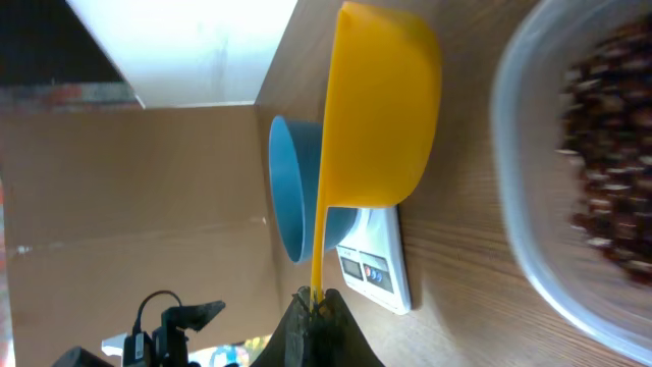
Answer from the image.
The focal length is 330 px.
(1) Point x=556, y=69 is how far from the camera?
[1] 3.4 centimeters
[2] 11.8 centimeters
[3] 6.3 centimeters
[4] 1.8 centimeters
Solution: [2] 11.8 centimeters
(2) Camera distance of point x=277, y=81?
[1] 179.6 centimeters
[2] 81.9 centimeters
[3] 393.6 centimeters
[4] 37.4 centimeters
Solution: [2] 81.9 centimeters
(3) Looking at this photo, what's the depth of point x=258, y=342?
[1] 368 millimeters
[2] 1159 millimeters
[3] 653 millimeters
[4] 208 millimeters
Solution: [2] 1159 millimeters
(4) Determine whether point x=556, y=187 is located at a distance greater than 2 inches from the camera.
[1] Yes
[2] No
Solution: [1] Yes
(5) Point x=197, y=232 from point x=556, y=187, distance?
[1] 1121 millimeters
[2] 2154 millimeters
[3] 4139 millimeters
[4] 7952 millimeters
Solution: [1] 1121 millimeters
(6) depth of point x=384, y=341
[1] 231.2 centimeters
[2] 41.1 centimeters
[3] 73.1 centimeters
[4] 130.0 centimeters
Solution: [2] 41.1 centimeters
